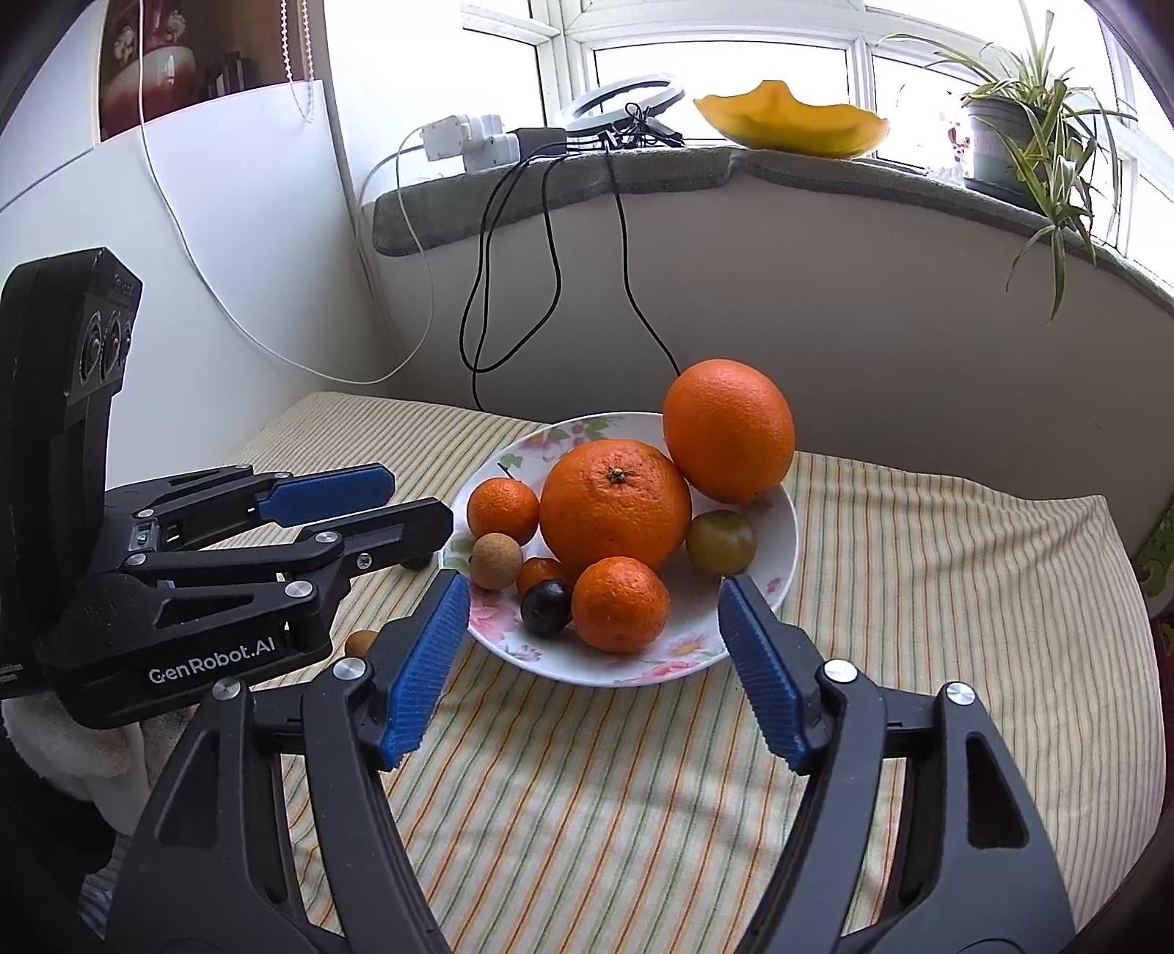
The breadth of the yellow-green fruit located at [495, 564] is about 24 mm.
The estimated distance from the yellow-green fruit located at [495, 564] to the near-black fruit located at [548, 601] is 30 mm.
